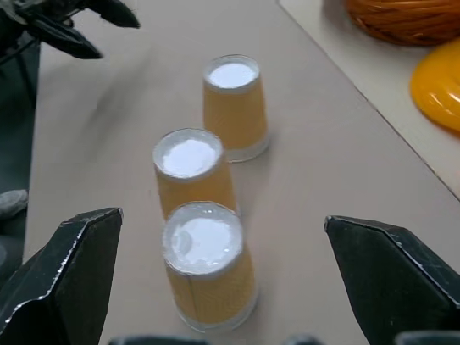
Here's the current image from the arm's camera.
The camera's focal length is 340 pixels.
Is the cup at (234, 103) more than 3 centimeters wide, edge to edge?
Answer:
Yes
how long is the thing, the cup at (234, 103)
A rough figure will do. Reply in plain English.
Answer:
Approximately 10 centimeters.
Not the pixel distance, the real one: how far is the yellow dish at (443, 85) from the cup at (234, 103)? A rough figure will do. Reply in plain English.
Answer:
Straight line: 23 centimeters.
